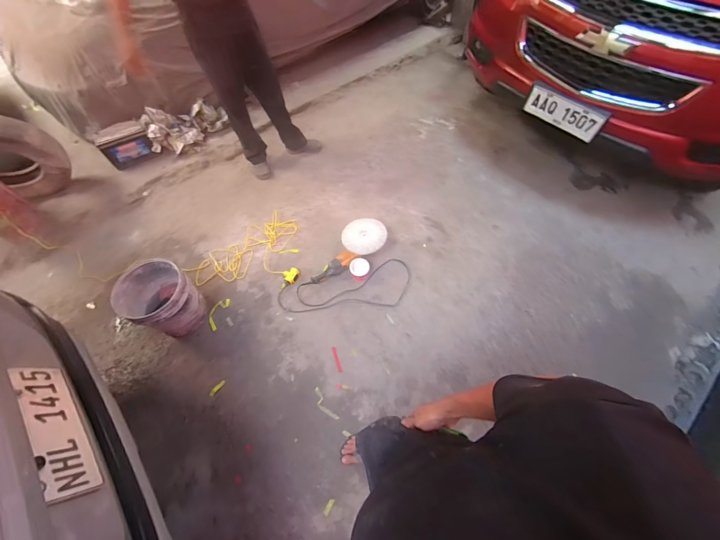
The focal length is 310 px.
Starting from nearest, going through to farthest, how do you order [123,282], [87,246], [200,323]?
[123,282] → [200,323] → [87,246]

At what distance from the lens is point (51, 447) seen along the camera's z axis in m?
0.719

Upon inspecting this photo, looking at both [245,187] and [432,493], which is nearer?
[432,493]

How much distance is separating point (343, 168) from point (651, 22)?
5.159ft

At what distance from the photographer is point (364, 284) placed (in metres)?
1.647

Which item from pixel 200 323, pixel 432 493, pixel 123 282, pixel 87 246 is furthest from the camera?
pixel 87 246

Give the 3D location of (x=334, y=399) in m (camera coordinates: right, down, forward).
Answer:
(-0.115, 0.583, 1.378)

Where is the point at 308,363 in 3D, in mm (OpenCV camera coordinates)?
(-248, 446, 1459)

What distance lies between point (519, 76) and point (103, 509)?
232.0 cm

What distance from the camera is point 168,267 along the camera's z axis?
147.2cm

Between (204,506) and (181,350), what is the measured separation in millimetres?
656

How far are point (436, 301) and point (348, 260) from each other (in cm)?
51.9

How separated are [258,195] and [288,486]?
160.5 cm

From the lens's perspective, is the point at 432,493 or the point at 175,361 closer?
the point at 432,493

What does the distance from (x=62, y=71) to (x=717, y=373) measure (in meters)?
3.737

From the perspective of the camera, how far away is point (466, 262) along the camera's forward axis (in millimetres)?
1744

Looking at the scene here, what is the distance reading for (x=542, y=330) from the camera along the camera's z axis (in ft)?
5.010

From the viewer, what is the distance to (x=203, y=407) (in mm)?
1377

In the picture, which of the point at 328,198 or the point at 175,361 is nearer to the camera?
the point at 175,361

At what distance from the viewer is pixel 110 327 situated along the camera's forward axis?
5.092ft

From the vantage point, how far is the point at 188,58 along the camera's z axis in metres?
1.969

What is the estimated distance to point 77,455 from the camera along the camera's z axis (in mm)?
754

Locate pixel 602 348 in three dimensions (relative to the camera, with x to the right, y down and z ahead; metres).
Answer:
(1.184, 0.383, 1.489)
